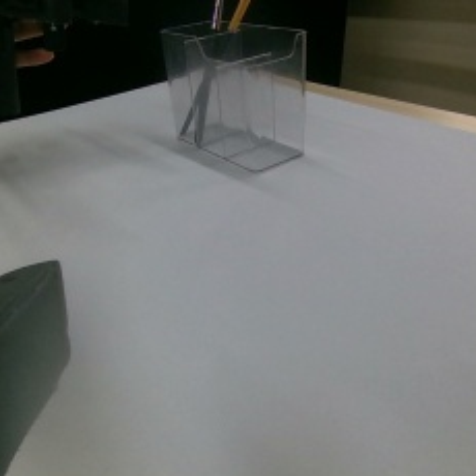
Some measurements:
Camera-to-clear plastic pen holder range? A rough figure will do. 34 cm
